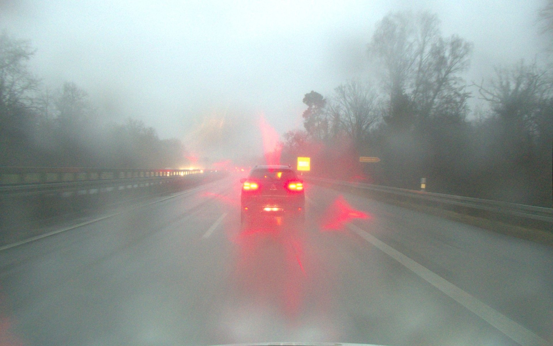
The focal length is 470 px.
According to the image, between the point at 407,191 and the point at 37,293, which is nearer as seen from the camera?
the point at 37,293

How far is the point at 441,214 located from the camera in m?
16.6

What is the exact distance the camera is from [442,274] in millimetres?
6986

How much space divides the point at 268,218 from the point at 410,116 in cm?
3933

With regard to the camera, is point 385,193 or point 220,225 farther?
point 385,193

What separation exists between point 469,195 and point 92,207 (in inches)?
686

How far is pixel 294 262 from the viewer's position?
11.7 m

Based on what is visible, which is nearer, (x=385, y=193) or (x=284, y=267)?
(x=284, y=267)

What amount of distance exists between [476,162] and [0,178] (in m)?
23.2

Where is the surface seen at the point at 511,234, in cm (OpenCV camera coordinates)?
(579, 155, 1169)

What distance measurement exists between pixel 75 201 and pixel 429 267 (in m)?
12.5

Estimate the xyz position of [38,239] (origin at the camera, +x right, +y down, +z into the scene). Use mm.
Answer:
(-5187, 1414, 9928)

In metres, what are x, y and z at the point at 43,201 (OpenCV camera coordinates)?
(-7.80, 1.00, 15.30)

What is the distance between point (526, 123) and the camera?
19.4 metres

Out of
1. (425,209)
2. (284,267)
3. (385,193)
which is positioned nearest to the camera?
(284,267)

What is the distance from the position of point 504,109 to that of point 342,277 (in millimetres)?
61627

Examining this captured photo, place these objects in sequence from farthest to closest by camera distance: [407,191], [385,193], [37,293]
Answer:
1. [385,193]
2. [407,191]
3. [37,293]

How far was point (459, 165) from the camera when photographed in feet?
88.1

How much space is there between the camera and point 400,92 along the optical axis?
4821cm

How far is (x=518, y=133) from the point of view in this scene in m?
19.3

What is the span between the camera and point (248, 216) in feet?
38.9

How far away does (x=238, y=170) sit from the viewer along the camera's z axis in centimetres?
1168

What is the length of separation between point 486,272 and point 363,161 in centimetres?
2778
